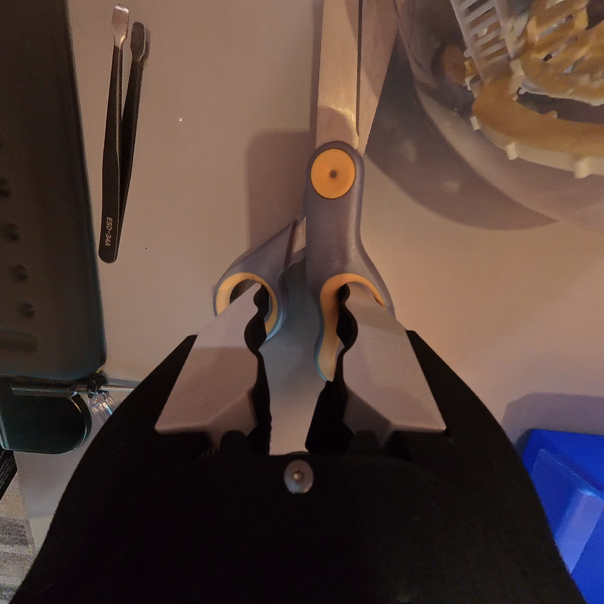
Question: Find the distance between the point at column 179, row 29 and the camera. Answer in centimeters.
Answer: 12.6 centimeters, roughly.

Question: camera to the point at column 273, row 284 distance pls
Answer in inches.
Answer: Its depth is about 4.9 inches.

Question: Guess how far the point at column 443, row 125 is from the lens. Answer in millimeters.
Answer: Around 131 millimeters.

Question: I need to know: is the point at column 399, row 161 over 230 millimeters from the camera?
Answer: No

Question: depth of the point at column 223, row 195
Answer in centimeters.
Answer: Depth: 14.5 centimeters.

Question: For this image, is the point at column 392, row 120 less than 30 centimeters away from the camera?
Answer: Yes

